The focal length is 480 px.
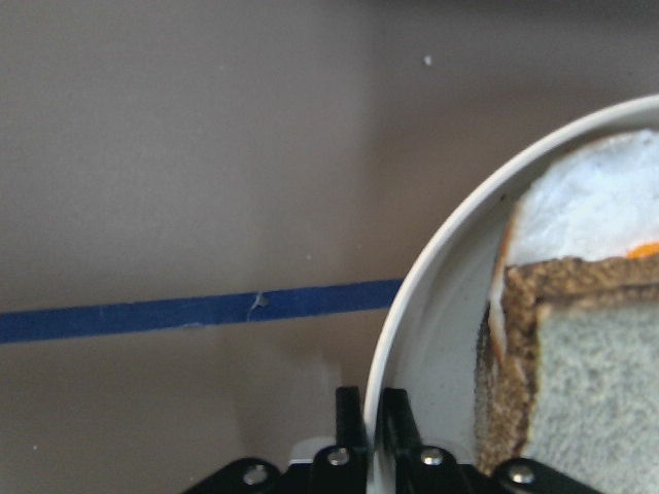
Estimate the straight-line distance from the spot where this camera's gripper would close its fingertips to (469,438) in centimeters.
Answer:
3.6

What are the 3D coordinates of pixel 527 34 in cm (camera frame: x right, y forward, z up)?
(5.8, 14.1, 6.3)

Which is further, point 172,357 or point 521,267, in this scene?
point 172,357

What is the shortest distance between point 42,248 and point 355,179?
94 millimetres

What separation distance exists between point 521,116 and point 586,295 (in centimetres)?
6.4

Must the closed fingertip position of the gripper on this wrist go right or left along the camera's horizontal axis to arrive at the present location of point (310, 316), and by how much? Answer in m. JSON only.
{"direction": "left", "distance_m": 0.020}

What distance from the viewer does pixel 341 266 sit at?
15.2 cm

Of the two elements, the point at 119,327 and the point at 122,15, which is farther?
the point at 119,327

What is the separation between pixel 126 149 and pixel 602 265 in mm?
128

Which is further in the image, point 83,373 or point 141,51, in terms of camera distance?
point 83,373

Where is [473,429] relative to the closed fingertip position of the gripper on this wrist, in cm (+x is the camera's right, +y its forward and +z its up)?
(3.6, 0.3, -0.4)

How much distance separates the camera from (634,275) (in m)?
0.11

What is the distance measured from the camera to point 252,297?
15.1 cm

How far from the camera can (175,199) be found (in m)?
0.14

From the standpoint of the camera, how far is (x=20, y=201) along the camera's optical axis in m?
0.13

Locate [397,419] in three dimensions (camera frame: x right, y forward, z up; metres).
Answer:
(0.019, 0.136, -0.049)

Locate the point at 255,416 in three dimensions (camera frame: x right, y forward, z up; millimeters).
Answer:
(-26, 163, -57)

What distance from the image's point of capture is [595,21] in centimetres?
14.3

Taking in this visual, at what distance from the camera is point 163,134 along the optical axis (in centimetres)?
13.4

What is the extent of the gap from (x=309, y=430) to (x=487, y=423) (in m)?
0.06

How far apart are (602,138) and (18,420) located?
7.64 inches

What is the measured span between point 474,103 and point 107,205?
0.368 feet

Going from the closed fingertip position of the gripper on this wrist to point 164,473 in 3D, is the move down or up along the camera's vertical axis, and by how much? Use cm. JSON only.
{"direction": "down", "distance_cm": 2.0}

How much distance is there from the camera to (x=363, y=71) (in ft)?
0.45

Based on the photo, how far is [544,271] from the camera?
0.375 feet
